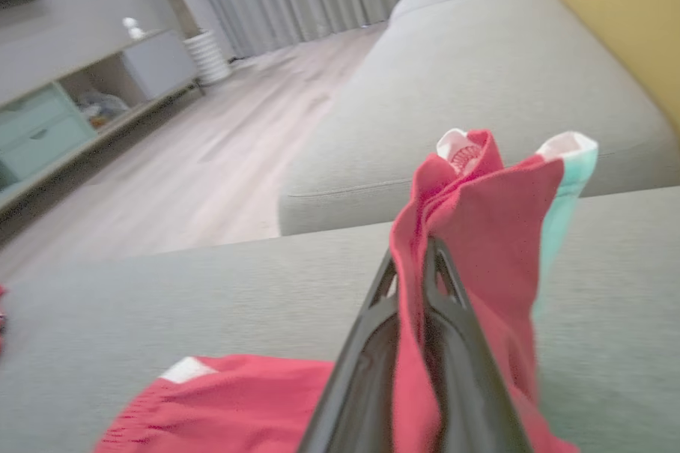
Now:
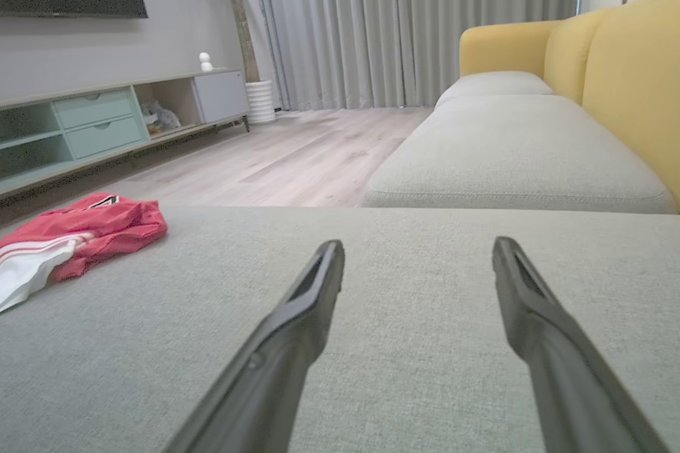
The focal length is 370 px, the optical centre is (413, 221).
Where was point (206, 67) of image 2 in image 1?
[135, 33]
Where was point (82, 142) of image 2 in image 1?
[23, 159]
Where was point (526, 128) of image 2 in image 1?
[479, 53]
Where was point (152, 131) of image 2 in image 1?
[97, 123]
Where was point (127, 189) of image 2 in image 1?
[88, 196]
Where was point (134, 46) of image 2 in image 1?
[47, 31]
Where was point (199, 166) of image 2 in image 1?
[156, 152]
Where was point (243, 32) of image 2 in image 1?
out of view
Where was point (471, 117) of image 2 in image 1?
[413, 48]
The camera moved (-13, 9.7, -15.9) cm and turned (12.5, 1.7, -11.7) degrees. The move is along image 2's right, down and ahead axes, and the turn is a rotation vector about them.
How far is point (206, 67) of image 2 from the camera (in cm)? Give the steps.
In image 1: (135, 33)
Lens distortion: too large to triangulate
Estimated depth ≈ 274.5 cm
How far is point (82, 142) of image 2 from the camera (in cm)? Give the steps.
In image 1: (23, 159)
Lens distortion: too large to triangulate
Estimated depth ≈ 178.1 cm
